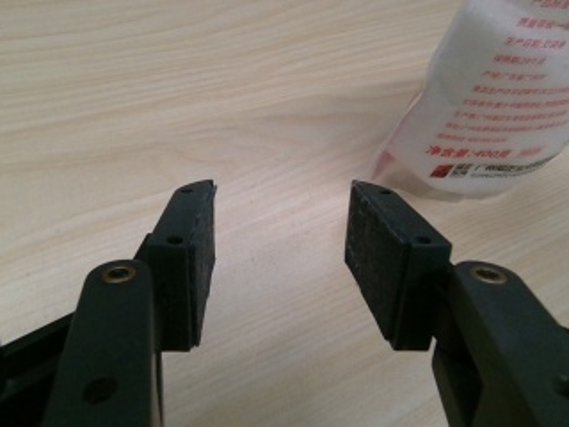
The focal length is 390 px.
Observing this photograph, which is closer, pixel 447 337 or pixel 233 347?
pixel 447 337

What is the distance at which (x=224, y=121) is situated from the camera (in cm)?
20.5

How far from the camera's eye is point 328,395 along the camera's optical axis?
0.137 metres

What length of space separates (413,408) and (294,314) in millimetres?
53

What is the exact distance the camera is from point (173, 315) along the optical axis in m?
0.080

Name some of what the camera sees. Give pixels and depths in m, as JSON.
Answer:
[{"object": "pouch", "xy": [504, 98], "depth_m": 0.146}]

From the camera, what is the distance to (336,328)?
0.498 ft

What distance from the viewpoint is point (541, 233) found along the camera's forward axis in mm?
200

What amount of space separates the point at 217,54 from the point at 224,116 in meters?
0.057

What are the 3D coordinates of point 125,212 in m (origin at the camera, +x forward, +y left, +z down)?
(0.163, 0.069, 0.000)

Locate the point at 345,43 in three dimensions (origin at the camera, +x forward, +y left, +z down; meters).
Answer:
(0.269, -0.042, -0.117)

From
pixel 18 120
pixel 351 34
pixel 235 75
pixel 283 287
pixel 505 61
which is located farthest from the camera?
pixel 351 34

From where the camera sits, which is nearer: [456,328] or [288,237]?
[456,328]

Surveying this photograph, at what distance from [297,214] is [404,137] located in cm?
5.6

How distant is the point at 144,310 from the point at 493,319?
5.7 cm

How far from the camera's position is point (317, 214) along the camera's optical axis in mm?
182

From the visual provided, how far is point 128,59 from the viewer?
0.722 feet

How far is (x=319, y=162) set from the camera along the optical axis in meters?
0.200
